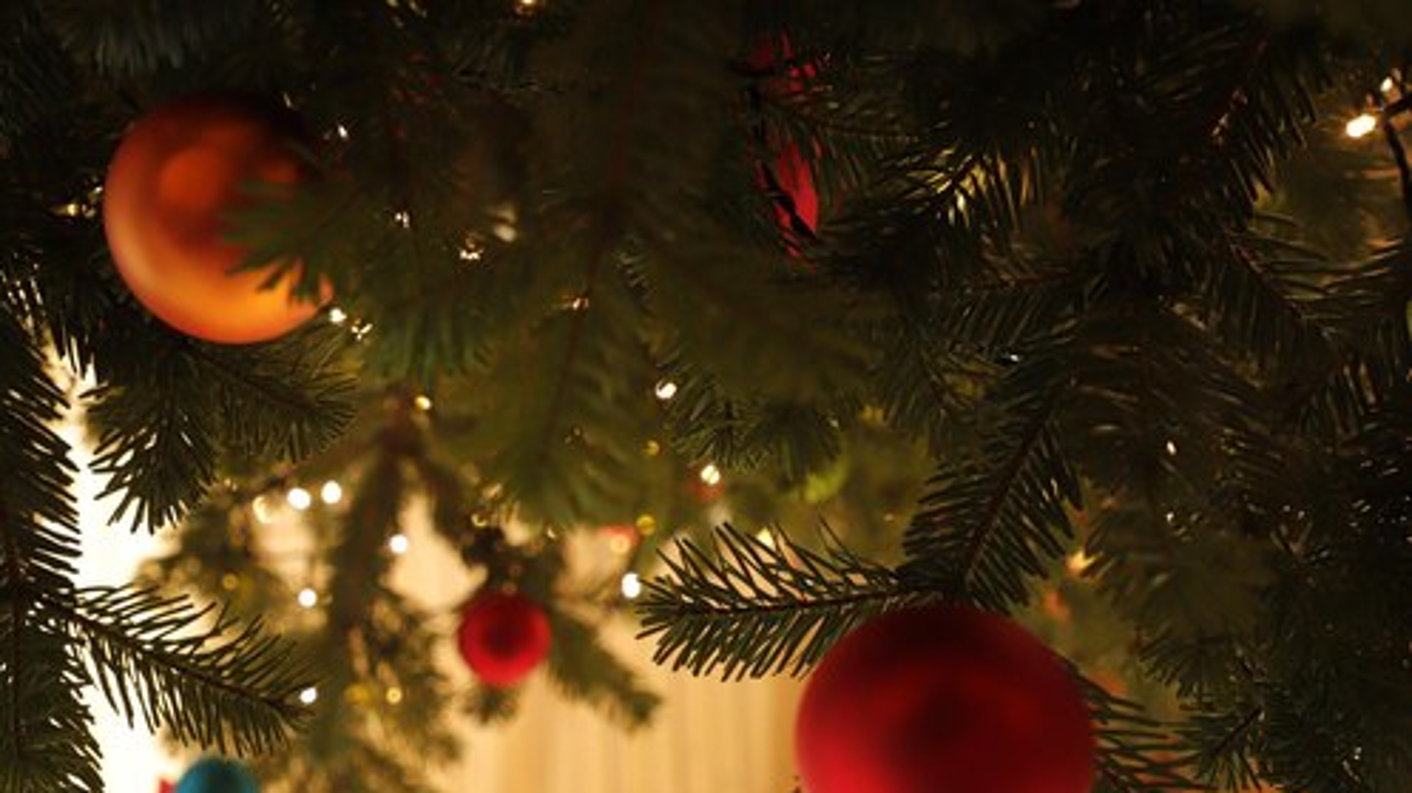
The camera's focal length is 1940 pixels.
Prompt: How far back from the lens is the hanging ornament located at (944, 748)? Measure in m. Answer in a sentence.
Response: It's roughly 0.482 m from the lens.

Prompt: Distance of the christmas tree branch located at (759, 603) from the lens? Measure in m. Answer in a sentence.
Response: Its depth is about 0.612 m.

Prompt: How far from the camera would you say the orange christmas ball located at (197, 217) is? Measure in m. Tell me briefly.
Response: Maybe 0.521 m.

